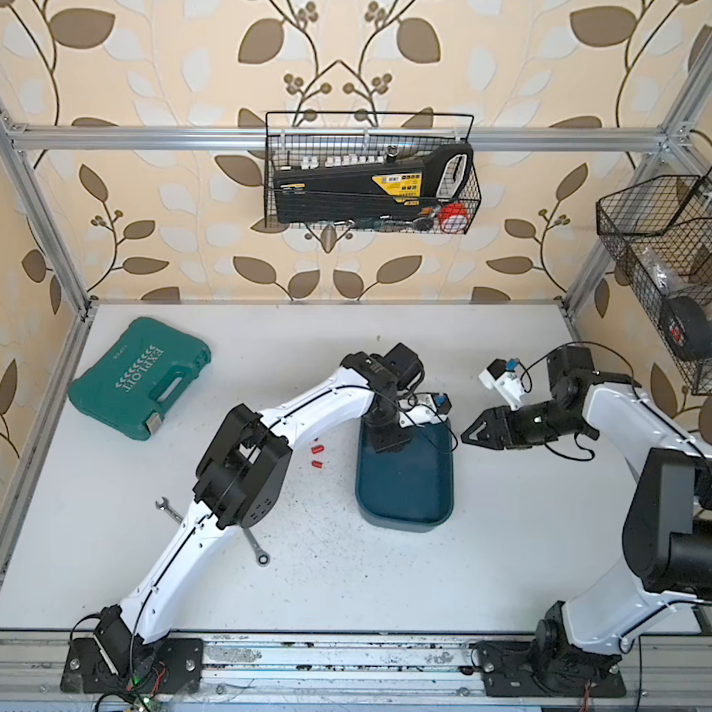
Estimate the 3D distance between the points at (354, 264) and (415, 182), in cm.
36.0
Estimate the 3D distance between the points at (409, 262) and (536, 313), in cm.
33.0
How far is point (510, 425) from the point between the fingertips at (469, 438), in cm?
10.6
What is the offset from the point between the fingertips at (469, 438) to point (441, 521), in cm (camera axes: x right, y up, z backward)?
-6.6, -12.4, 6.1
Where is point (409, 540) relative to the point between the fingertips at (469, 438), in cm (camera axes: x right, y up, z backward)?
-10.9, -17.1, 2.0
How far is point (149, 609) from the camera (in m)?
0.641
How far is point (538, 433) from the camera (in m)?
0.786
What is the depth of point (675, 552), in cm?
47.1
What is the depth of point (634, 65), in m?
0.853
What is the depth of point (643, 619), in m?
0.551
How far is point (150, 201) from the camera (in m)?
1.053
